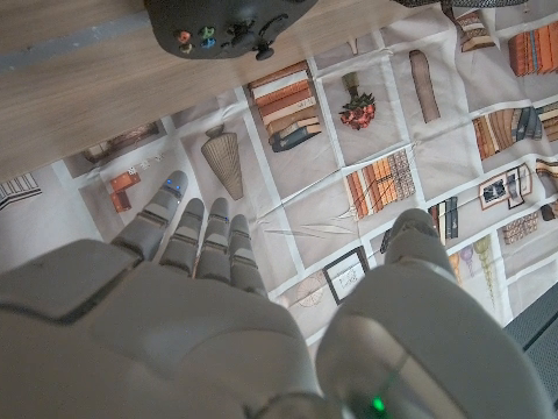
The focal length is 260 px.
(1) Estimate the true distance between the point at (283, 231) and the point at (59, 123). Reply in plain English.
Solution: Straight-line distance, the point at (283, 231) to the point at (59, 123): 0.409 metres.
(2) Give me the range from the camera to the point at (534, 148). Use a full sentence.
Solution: The distance from the camera to the point at (534, 148) comes out to 0.832 metres.
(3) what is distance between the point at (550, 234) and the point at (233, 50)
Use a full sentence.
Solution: A string stretched from the point at (550, 234) to the point at (233, 50) would measure 1.105 metres.
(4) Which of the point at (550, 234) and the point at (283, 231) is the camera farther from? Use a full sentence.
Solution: Of the point at (550, 234) and the point at (283, 231), the one sitting further away is the point at (550, 234).
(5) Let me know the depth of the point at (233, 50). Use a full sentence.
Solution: The distance from the camera to the point at (233, 50) is 0.204 metres.
